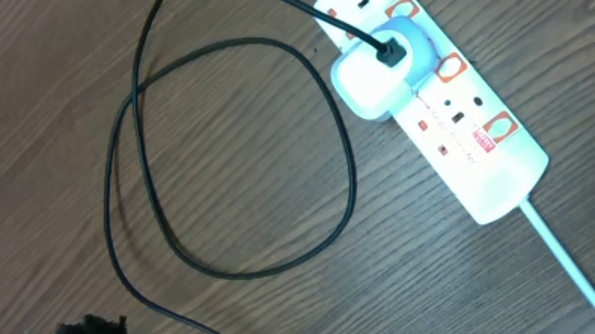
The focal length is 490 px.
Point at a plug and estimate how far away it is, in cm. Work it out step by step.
Location: (378, 77)
Opposite edges: (345, 102), (427, 36)
Apparent size = √((427 - 345)² + (102 - 36)²) = 105 px
True size ≈ 6.9 cm
Depth = focal length · true size / apparent size = 490 · 6.9 / 105 = 32.2 cm
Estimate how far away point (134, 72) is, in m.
0.417
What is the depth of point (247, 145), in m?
0.406
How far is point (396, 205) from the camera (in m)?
0.373
